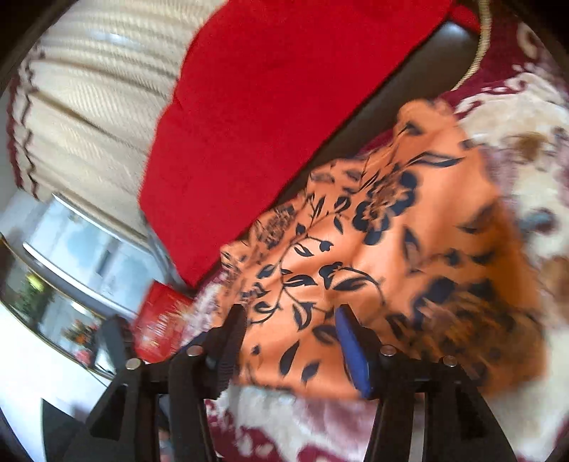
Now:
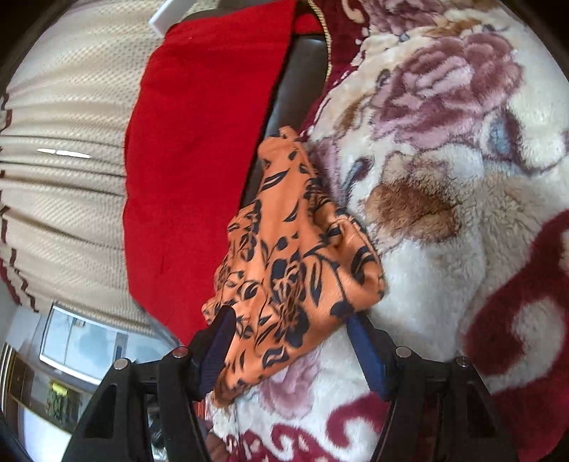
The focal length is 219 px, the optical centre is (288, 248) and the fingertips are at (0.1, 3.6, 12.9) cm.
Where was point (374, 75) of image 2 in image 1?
[549, 123]
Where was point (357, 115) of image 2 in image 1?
[540, 156]
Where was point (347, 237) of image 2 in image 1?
[528, 290]
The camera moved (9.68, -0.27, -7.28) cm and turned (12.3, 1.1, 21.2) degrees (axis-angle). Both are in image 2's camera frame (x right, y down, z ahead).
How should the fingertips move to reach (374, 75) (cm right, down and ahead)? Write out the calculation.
Same point in image 1: (549, 123)
Lens distortion: too large to triangulate
Estimated depth ~ 15.7 cm
Right of the camera ~ 8.7 cm
Down from the camera ~ -17.6 cm
From the fingertips = (right, down, depth) - fingertips = (8.7, -17.6, 15.7) - (0.1, 3.6, 12.9) = (8.6, -21.2, 2.8) cm
Is that point where the fingertips would close? no
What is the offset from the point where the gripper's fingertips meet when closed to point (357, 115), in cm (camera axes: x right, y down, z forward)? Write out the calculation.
Same point in image 1: (540, 156)
Lens distortion: too large to triangulate
Estimated depth ~ 16.6 cm
Right of the camera ~ 6.3 cm
Down from the camera ~ -12.2 cm
From the fingertips = (right, down, depth) - fingertips = (6.3, -12.2, 16.6) - (0.1, 3.6, 12.9) = (6.2, -15.8, 3.7) cm
Is that point where the fingertips would close? no
